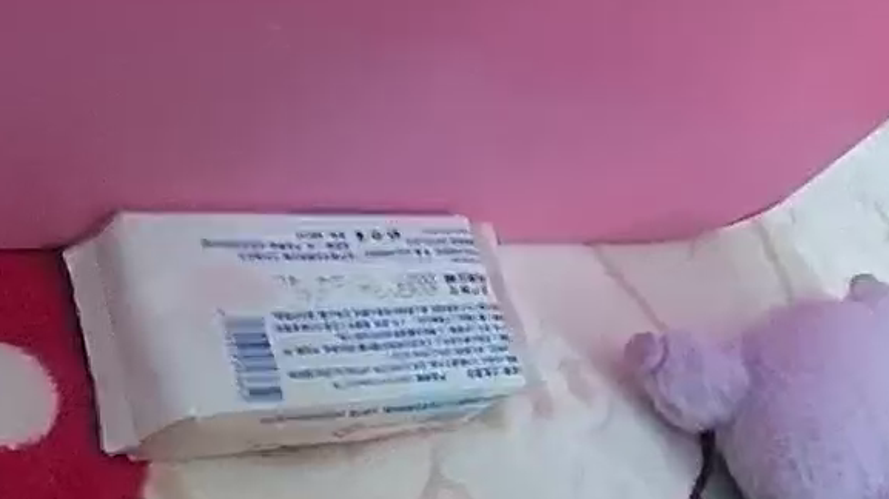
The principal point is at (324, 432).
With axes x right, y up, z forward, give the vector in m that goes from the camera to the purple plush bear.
(0.118, -0.026, 0.245)
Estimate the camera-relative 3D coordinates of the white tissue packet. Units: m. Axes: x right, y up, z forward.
(-0.003, -0.001, 0.206)
